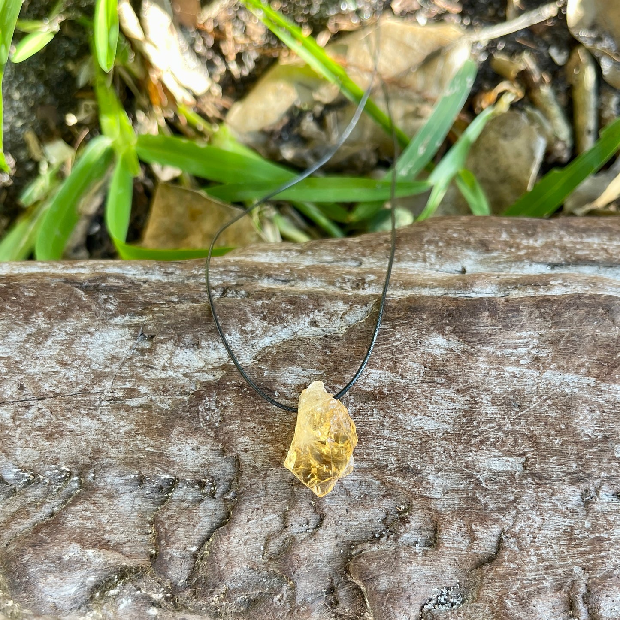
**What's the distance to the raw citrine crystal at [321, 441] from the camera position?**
about 7.4 inches

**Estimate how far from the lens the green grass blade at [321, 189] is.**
about 11.0 inches

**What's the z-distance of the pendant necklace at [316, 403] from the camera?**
about 7.6 inches

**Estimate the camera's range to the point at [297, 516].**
about 7.6 inches

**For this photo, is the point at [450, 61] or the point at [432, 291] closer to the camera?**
the point at [432, 291]

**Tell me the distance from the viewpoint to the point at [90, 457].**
about 7.8 inches

